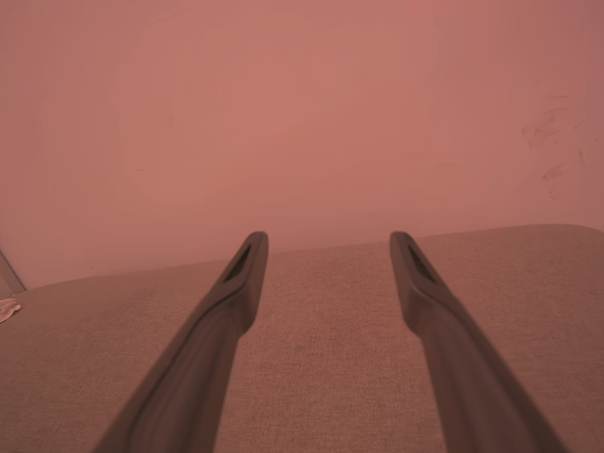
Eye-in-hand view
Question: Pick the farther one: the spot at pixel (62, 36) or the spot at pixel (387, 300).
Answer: The spot at pixel (62, 36) is the more distant one.

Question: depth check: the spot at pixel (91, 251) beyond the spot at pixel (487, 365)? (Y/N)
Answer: Y

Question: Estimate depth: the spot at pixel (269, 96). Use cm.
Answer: Maybe 59.4 cm.

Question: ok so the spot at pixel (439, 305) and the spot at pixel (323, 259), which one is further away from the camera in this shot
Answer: The spot at pixel (323, 259).

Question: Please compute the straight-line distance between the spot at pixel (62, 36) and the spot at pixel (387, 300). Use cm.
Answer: approx 78.8 cm

